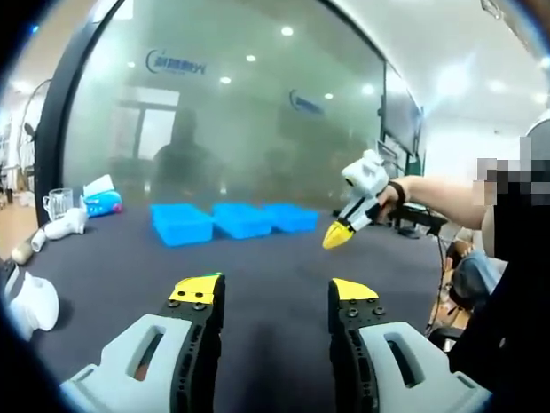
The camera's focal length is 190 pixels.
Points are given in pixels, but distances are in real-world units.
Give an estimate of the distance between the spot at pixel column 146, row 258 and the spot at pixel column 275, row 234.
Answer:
Roughly 35.9 cm in a straight line.
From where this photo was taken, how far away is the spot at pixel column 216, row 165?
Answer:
Estimated at 65.7 cm.
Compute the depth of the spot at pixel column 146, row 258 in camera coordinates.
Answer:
29.5 cm from the camera.
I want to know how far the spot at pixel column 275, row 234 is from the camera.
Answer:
It's 55.1 cm away.
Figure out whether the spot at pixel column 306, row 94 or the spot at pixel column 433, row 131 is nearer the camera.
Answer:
The closer one is the spot at pixel column 306, row 94.
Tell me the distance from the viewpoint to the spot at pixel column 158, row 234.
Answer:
Approximately 40.1 cm.
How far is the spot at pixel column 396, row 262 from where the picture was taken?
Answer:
37.8 cm from the camera.
